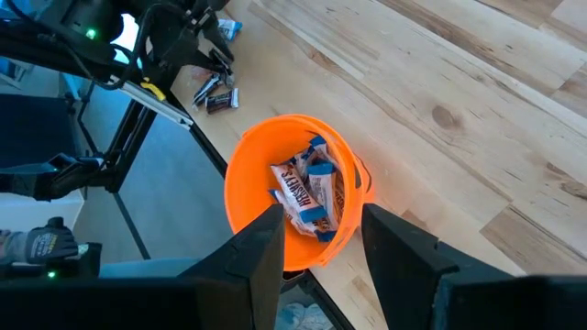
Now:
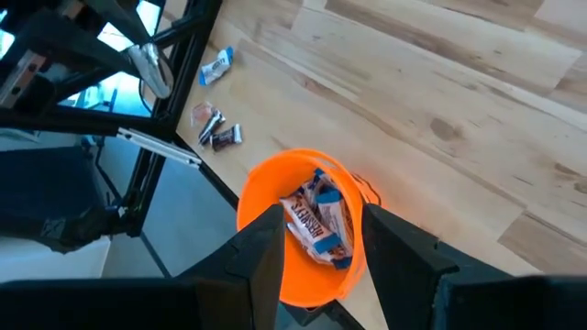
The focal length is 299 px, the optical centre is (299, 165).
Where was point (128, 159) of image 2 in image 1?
[114, 117]
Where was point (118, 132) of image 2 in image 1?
[110, 79]
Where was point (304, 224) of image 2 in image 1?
[293, 192]
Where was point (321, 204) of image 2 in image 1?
[312, 175]
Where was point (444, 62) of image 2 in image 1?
[455, 50]
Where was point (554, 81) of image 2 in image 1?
[559, 81]
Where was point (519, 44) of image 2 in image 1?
[532, 41]
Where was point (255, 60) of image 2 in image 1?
[263, 26]
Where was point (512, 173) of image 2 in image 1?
[503, 167]
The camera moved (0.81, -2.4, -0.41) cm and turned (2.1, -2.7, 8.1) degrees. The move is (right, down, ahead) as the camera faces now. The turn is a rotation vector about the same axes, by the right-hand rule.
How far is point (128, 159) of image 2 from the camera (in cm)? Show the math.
Match in image 1: (114, 117)
Lens distortion: small
Corrected for the turn = (114, 117) rotated by (-2.1, 2.7, -8.1) degrees = (130, 154)
Disparity in y = 154 - 159 = -5 px, too small to triangulate
Estimated depth ≈ 260.0 cm
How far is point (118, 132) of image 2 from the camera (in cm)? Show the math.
Match in image 1: (110, 79)
Lens distortion: small
Corrected for the turn = (110, 79) rotated by (-2.1, 2.7, -8.1) degrees = (122, 118)
Disparity in y = 118 - 132 = -14 px
Pixels from centre = 118 - 165 = -47 px
Depth = (focal length × move down - pixels from centre × move ahead) / disparity = (299 × (-2.4) - (-47) × (-0.41)) / (-14) = (-717.6 - 19.27) / (-14) = -736.87 / (-14) = 52.6 cm
